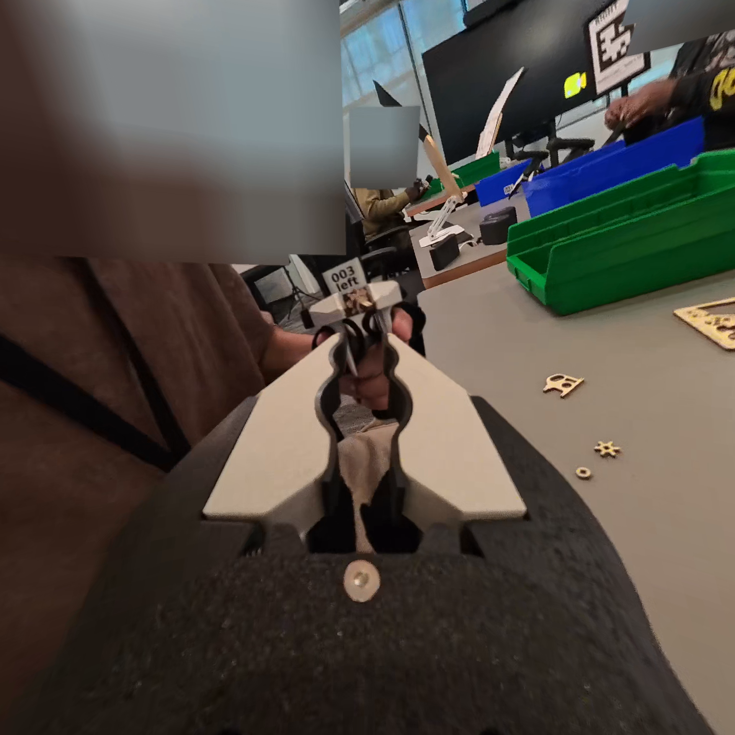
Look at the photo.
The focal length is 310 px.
- sensor-to-spot at (510,309) distance: 510 mm
- deeper object, the spot at (311,363) vs the spot at (209,653): The spot at (311,363)
- the spot at (701,492)/the spot at (355,21) closer to camera: The spot at (701,492)
- the spot at (183,289) distance from viewpoint: 278 mm
